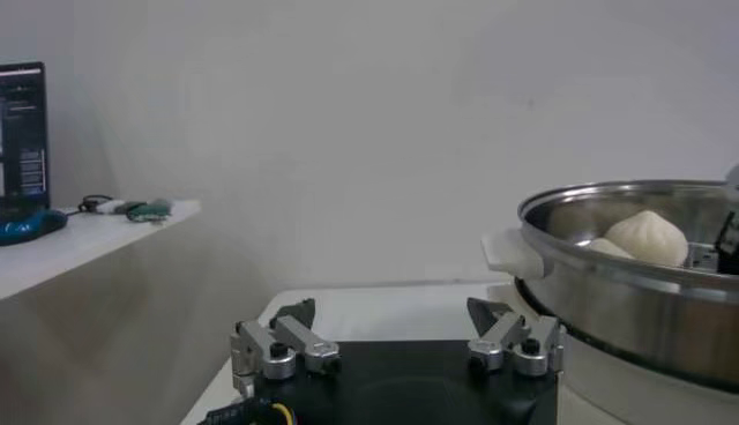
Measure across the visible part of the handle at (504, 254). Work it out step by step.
Real size ≈ 4.6 cm
Endpoints: (484, 254), (538, 254)
Size in the image = 538 - 484 = 54 px
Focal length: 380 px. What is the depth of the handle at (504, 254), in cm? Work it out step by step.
Depth = focal length * real size / size in the image = 380 * 4.6 / 54 = 32.4 cm
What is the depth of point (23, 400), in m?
0.902
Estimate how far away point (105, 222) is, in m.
0.528
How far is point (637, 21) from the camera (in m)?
0.589
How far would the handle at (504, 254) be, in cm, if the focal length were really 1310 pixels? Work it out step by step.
Depth = focal length * real size / size in the image = 1310 * 4.6 / 54 = 111.6 cm
